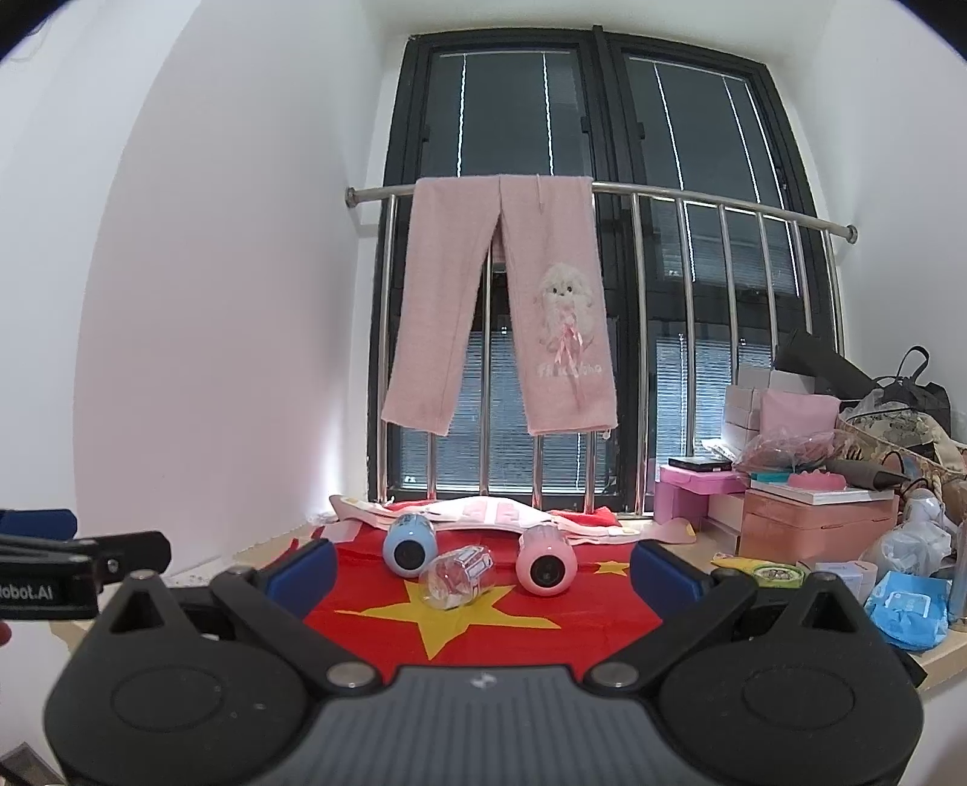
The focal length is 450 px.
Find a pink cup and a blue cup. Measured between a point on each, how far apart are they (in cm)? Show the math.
Pink cup: pixel (545, 560), depth: about 55.3 cm
Blue cup: pixel (408, 547), depth: about 61.8 cm
Gap across the image: about 18.6 cm
Depth gap = 61.8 - 55.3 = 6.5 cm
Straight-line distance = sqrt(gap across the image^2 + depth gap^2) = sqrt(18.6^2 + 6.5^2) = 19.7 cm
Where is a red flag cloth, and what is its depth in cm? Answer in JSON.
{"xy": [374, 612], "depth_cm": 49.0}
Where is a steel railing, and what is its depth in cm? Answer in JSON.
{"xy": [626, 189], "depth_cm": 102.0}
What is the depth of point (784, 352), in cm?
86.9
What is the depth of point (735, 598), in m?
0.074
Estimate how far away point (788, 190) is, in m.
1.093
